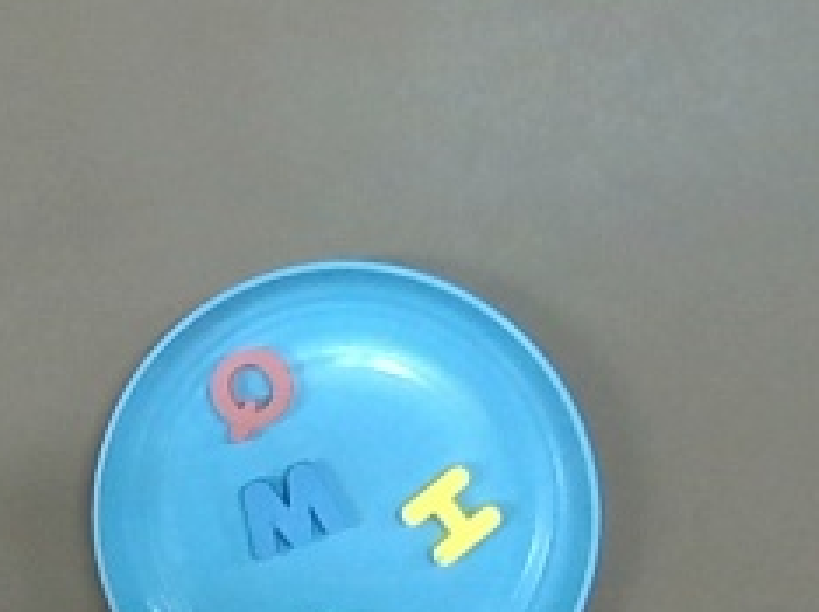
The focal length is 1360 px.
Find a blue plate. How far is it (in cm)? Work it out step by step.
Pixel: (351, 501)
Edges: (96, 515), (600, 515)
Apparent span = 600 - 96 = 504 px
Physical span: about 19.7 cm
Distance from the camera = focal length * physical span / apparent span = 1360 * 19.7 / 504 = 53.2 cm
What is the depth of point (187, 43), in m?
0.556
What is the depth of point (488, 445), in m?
0.543
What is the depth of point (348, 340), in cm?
54.5
